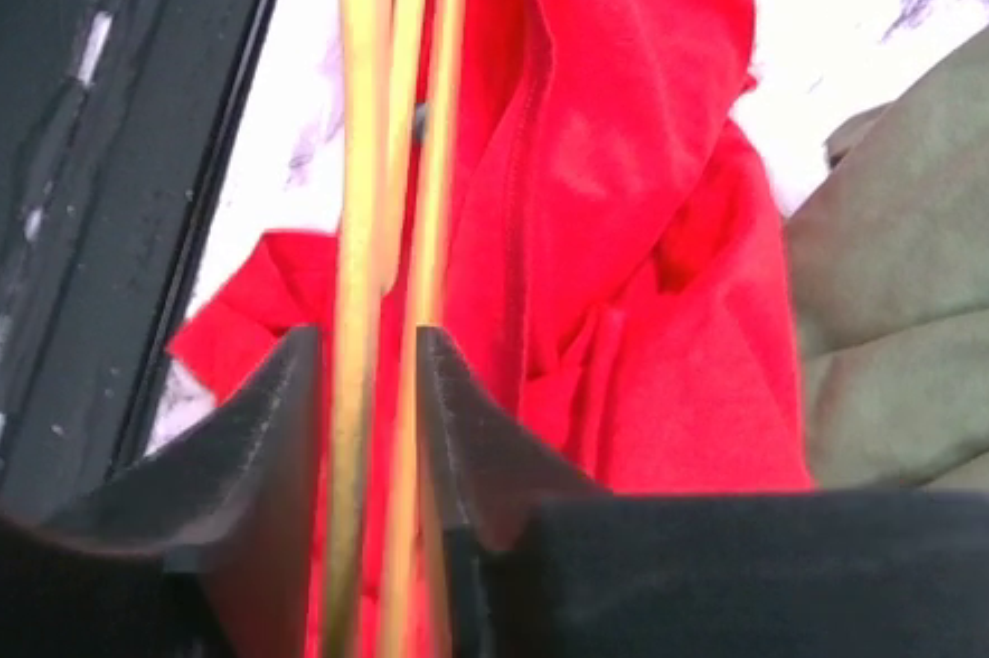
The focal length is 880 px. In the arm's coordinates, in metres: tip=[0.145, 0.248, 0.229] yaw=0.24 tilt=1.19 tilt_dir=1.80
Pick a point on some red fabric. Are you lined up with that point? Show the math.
Red fabric: pixel (618, 312)
Where the gripper would land if it went straight down: (368, 349)
Gap right in the picture: about 0.079 m
Gap up in the picture: about 0.035 m
Picture right, in the arm's axes = (cos(yaw), sin(yaw)) = (cos(0.24), sin(0.24)) = (0.971, 0.238)
Picture up, in the arm's axes = (-sin(yaw), cos(yaw)) = (-0.238, 0.971)
Move = gap right * picture right + gap up * picture up = 0.079 * (0.971, 0.238) + 0.035 * (-0.238, 0.971) = (0.068, 0.053) m
Target = tip + move = (0.145, 0.248) + (0.068, 0.053) = (0.213, 0.301) m
Length of the move = sqrt(0.068^2 + 0.053^2) = 0.086 m
Lined up (within 0.02 m)? 0.086 >= 0.02, so no
